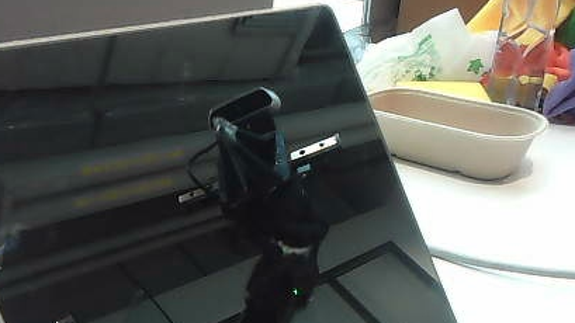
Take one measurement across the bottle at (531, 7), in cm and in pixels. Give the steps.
Actual size ≈ 5.6 cm
Edge pixels: (504, 2), (555, 12)
Size in pixels = √((555 − 504)² + (12 − 2)²) = 52 px
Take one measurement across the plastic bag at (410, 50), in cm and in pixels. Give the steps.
Actual size ≈ 16.2 cm
Edge pixels: (363, 56), (494, 40)
Size in pixels = √((494 − 363)² + (56 − 40)²) = 132 px
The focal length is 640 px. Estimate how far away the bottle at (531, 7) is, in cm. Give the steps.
Depth = focal length × actual size ÷ size in pixels = 640 × 5.6 ÷ 52 = 68.9 cm
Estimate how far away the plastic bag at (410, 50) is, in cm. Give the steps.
Depth = focal length × actual size ÷ size in pixels = 640 × 16.2 ÷ 132 = 78.5 cm
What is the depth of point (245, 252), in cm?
26.8
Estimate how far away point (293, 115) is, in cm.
29.8
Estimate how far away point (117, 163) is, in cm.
24.8
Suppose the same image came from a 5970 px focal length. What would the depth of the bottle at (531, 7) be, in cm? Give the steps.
Depth = focal length × actual size ÷ size in pixels = 5970 × 5.6 ÷ 52 = 642.9 cm
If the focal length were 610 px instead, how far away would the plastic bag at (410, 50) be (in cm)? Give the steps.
Depth = focal length × actual size ÷ size in pixels = 610 × 16.2 ÷ 132 = 74.9 cm
